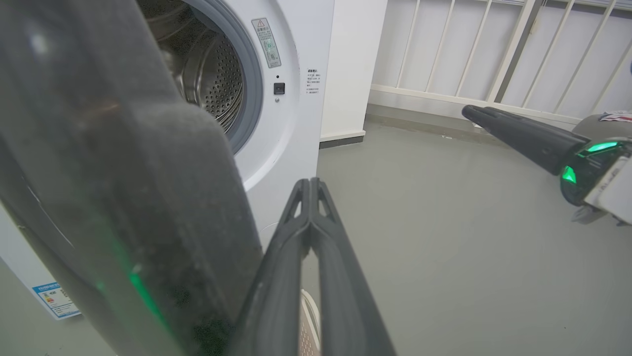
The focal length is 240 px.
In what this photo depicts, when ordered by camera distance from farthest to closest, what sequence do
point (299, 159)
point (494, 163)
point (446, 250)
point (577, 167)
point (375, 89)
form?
point (375, 89) > point (494, 163) > point (446, 250) > point (299, 159) > point (577, 167)

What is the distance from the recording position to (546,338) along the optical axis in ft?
1.841

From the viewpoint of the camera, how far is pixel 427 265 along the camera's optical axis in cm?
73.9

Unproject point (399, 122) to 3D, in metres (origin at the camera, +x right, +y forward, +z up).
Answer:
(0.614, 1.771, 0.358)

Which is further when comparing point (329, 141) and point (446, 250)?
point (329, 141)

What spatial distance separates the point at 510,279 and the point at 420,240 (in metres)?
0.274

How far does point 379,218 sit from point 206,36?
82.6 centimetres

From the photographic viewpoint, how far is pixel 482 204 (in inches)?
40.65

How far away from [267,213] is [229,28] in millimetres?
401

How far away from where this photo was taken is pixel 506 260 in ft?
2.535

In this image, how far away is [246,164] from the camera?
0.522 metres

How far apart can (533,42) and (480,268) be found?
4.632ft

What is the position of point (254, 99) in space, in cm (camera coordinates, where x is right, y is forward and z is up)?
(-11.8, 46.0, 13.8)

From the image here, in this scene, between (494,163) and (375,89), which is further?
(375,89)

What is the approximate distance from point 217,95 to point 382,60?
1.336 meters

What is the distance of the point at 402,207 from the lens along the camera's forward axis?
38.46 inches

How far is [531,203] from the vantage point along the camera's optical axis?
3.485 feet

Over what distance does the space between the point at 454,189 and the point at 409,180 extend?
0.208 metres

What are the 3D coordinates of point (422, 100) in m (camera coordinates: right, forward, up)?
(0.820, 1.851, 0.551)

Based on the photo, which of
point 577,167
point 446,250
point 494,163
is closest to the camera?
point 577,167

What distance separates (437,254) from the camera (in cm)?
77.7

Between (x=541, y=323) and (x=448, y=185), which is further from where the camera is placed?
(x=448, y=185)

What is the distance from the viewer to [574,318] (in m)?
0.606
